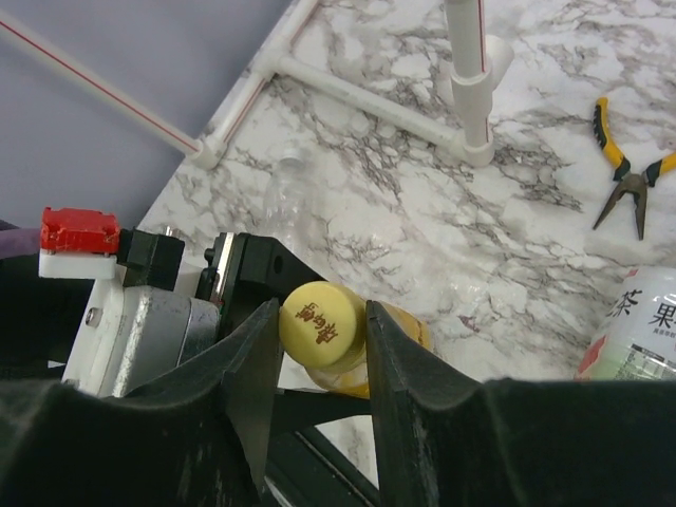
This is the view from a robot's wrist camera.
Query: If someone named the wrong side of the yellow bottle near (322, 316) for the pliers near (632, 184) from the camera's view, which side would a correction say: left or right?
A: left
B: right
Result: B
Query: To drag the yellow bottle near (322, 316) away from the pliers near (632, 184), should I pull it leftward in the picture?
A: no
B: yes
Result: B
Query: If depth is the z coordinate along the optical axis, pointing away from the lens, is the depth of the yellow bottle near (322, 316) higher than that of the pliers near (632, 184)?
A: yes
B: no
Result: B
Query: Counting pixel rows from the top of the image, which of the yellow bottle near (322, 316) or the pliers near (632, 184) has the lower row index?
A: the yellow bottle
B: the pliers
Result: B
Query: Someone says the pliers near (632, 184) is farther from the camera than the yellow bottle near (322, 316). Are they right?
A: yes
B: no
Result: A
